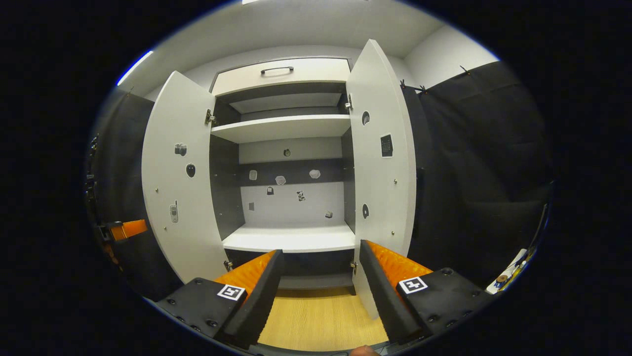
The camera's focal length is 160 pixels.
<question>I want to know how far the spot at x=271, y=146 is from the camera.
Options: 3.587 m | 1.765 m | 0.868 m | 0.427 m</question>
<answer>0.868 m</answer>
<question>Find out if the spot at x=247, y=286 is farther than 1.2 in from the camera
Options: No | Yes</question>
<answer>Yes</answer>
